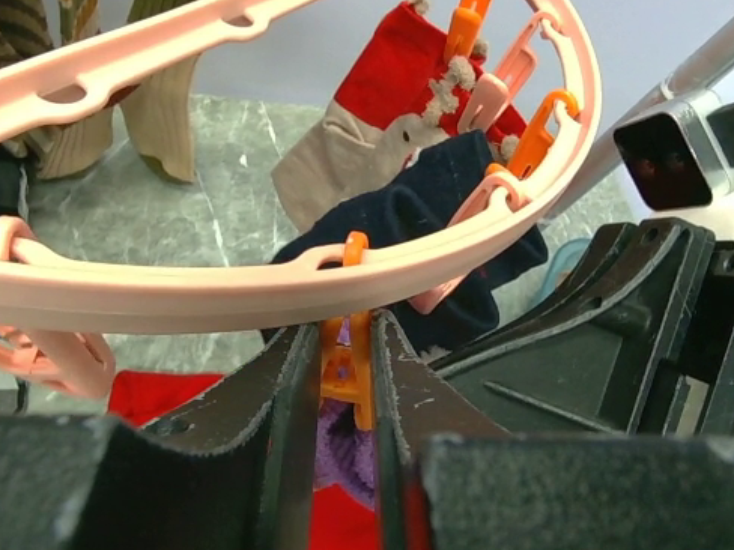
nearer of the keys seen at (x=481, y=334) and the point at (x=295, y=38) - keys not found
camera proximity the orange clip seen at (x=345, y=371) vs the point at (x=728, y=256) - the orange clip seen at (x=345, y=371)
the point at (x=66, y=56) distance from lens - 13.5 cm
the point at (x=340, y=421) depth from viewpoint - 18.6 cm
